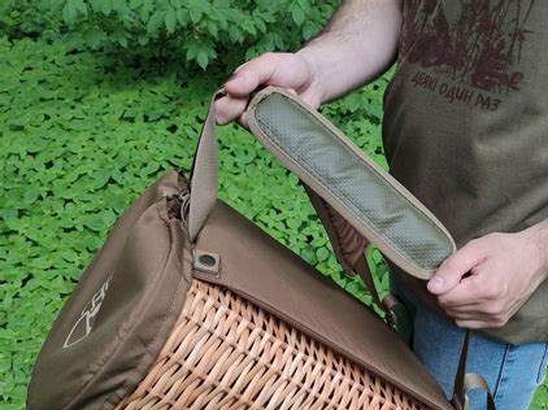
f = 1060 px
d(the grey padded handle grip @ column 329, row 180, the wicker basket @ column 257, row 350) (mm) = 172
the grey padded handle grip overall length (mm) = 259
camera depth of the grey padded handle grip (mm) = 986
the wicker basket @ column 257, row 350 camera range (mm) = 960
